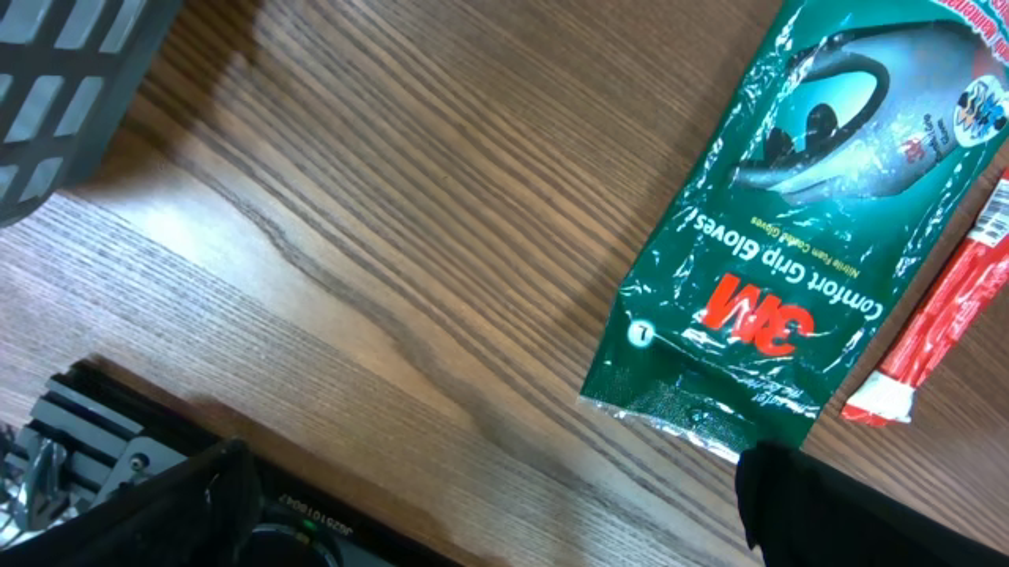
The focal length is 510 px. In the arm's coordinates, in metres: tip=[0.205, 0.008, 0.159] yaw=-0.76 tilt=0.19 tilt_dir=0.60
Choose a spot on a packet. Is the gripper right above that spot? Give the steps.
Packet: at (968, 284)
Spot straight below the gripper: (490, 259)
Error right in the image ≈ 0.254 m
Error up in the image ≈ -0.011 m
Image right, in the arm's axes = (cos(yaw), sin(yaw)) = (cos(-0.76), sin(-0.76)) = (0.725, -0.689)
Image up, in the arm's axes = (-sin(yaw), cos(yaw)) = (0.689, 0.725)
Move = error right · image right + error up · image up = 0.254 · (0.725, -0.689) + (-0.011) · (0.689, 0.725) = (0.177, -0.183) m
Target = tip + move = (0.205, 0.008) + (0.177, -0.183) = (0.382, -0.175) m
Distance to move = √(0.177² + (-0.183)²) = 0.255 m
Lined up (within 0.02 m)? 0.255 ≥ 0.02, so no
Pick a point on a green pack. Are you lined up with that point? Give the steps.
Green pack: at (860, 134)
Spot straight below the gripper: (490, 259)
Error right in the image ≈ 0.171 m
Error up in the image ≈ 0.064 m
Image right, in the arm's axes = (cos(yaw), sin(yaw)) = (cos(-0.76), sin(-0.76)) = (0.725, -0.689)
Image up, in the arm's axes = (-sin(yaw), cos(yaw)) = (0.689, 0.725)
Move = error right · image right + error up · image up = 0.171 · (0.725, -0.689) + 0.064 · (0.689, 0.725) = (0.168, -0.071) m
Target = tip + move = (0.205, 0.008) + (0.168, -0.071) = (0.373, -0.063) m
Distance to move = √(0.168² + (-0.071)²) = 0.182 m
Lined up (within 0.02 m)? 0.182 ≥ 0.02, so no
